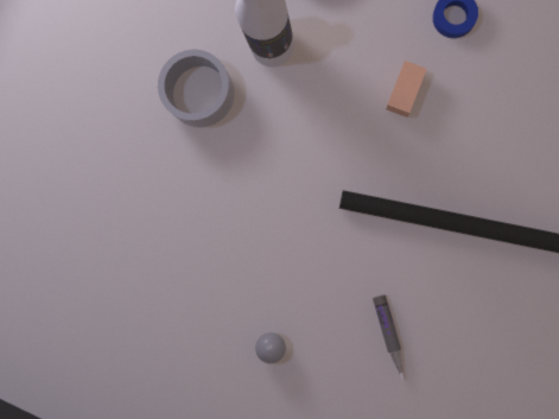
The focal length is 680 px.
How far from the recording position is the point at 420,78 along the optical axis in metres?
0.876

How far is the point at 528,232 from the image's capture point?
85.5 cm

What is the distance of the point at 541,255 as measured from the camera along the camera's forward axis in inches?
34.43

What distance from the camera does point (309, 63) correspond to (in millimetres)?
922

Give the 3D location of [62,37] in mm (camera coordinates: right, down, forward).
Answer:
(-304, -241, 957)

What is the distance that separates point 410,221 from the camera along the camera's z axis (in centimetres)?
87.4

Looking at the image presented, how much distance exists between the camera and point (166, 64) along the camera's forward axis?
0.890 meters

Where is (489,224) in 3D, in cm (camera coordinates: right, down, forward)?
(26.7, 1.9, 86.0)

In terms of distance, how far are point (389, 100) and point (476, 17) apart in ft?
0.525

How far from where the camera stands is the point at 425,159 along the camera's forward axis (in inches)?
35.33

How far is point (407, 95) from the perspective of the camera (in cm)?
87.6

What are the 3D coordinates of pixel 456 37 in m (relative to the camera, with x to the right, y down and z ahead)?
(0.236, -0.230, 0.901)

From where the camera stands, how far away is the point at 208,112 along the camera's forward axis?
0.880 meters
